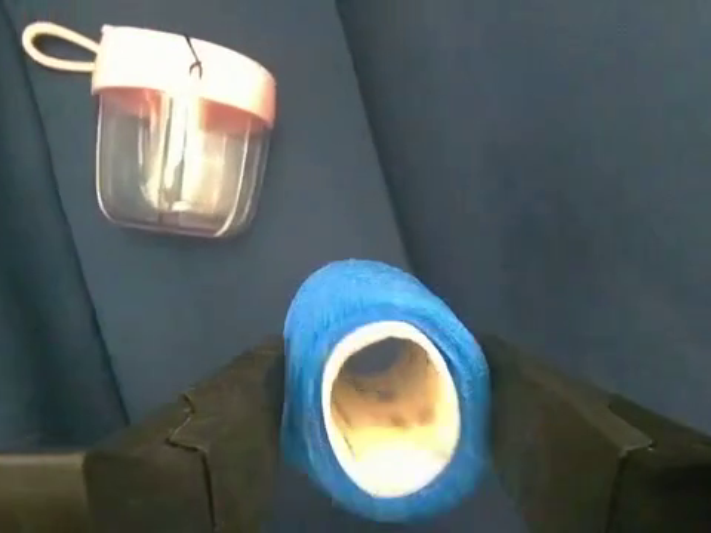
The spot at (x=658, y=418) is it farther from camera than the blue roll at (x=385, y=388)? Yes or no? No
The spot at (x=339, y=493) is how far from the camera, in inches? Approximately 3.6 in
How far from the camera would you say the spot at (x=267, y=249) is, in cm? Approximately 29.7 cm
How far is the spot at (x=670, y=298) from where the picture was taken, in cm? Approximately 13.4 cm
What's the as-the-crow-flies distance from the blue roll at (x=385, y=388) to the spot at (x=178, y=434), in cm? Approximately 6.1 cm
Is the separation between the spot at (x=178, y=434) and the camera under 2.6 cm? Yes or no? No
